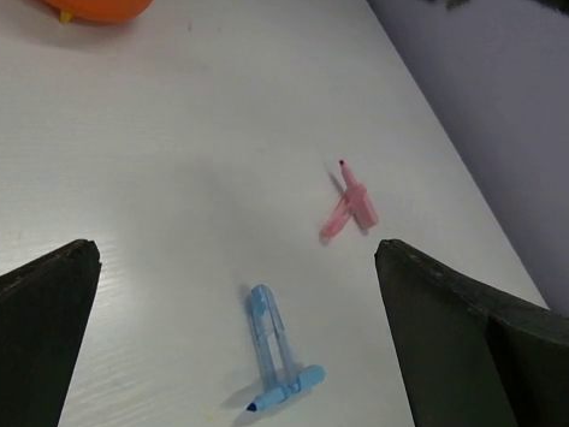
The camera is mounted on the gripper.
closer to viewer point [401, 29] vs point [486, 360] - Point [486, 360]
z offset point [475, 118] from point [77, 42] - 16.6 in
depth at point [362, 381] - 16.3 in
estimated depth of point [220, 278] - 14.5 in
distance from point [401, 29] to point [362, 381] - 27.3 in
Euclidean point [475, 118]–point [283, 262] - 21.5 in
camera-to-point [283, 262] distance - 16.5 in
